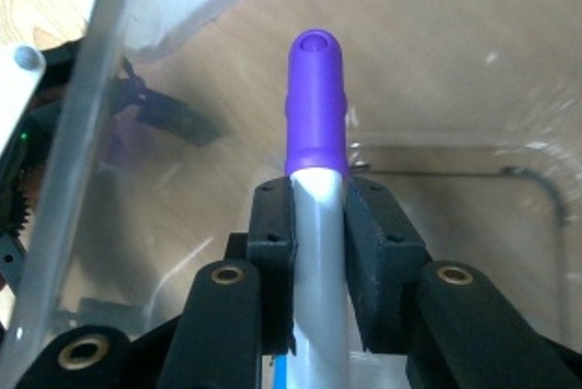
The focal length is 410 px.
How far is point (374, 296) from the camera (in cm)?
7.7
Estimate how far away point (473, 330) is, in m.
0.058
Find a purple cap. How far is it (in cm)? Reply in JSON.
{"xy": [315, 103], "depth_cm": 11.6}
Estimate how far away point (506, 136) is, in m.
0.182
